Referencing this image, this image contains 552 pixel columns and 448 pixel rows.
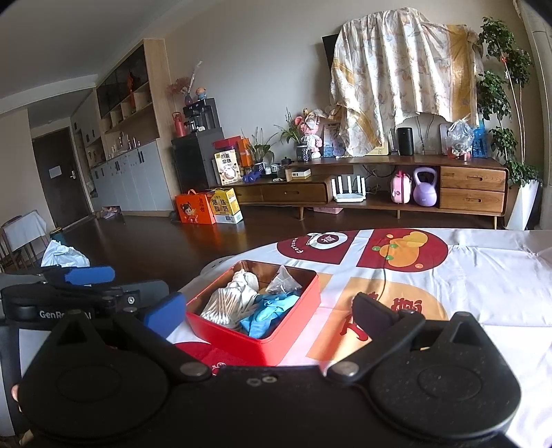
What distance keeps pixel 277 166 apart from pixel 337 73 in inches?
39.54

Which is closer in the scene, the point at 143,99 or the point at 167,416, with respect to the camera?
the point at 167,416

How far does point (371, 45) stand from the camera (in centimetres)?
142.1

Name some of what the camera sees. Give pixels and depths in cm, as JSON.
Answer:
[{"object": "desk", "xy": [483, 293], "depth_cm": 36.2}]

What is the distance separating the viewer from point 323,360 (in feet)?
1.134

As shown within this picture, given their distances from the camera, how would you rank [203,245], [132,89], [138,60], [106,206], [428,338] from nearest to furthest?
[428,338] → [203,245] → [138,60] → [132,89] → [106,206]

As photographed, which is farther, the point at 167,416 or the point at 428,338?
the point at 428,338

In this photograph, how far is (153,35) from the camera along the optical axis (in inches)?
90.53

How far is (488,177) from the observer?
1.203m

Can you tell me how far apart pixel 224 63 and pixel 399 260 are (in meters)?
2.556

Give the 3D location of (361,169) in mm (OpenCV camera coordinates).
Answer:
(734, -535, 1940)

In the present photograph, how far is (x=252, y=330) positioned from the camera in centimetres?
35.2

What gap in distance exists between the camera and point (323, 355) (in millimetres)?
356

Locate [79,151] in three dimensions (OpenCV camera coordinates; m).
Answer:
(-3.971, -1.739, 4.056)

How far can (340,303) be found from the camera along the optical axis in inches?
18.02

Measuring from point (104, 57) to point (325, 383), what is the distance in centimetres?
435.3

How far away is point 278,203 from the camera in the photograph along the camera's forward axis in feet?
7.225

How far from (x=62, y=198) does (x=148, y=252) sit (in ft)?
12.088
